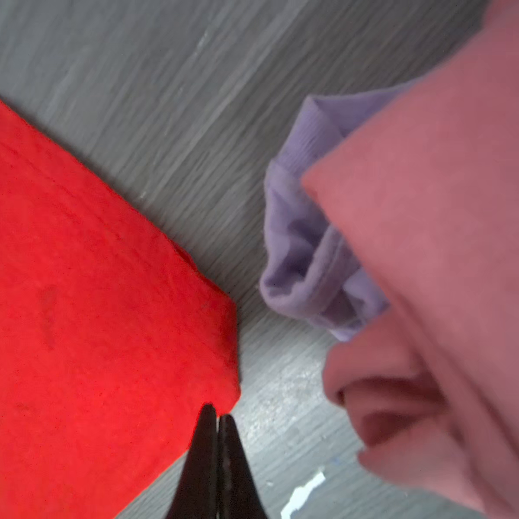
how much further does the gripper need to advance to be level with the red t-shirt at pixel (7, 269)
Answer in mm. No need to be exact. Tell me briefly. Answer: Close to 62 mm.
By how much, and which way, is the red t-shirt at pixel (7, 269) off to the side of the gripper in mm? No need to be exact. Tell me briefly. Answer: Roughly 103 mm to the left for the red t-shirt at pixel (7, 269).
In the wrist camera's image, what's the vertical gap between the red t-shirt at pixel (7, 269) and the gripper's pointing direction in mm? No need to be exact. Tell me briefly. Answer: Moving 22 mm up aligns it.
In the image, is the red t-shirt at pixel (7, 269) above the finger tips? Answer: Yes.
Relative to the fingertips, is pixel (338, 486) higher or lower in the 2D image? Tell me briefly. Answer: Pixel (338, 486) is lower in the 2D image.
